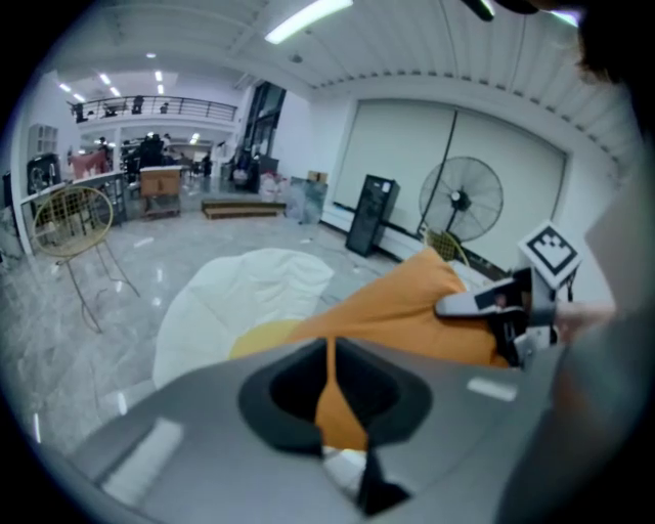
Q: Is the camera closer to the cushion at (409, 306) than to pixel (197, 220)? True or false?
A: true
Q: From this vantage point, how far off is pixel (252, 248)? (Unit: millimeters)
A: 1540 millimeters
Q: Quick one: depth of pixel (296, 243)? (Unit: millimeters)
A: 1932 millimeters
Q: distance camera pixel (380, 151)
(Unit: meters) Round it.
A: 2.19 meters
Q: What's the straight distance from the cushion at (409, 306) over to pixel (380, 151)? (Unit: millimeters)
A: 2871 millimeters
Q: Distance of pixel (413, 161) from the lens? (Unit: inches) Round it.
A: 75 inches
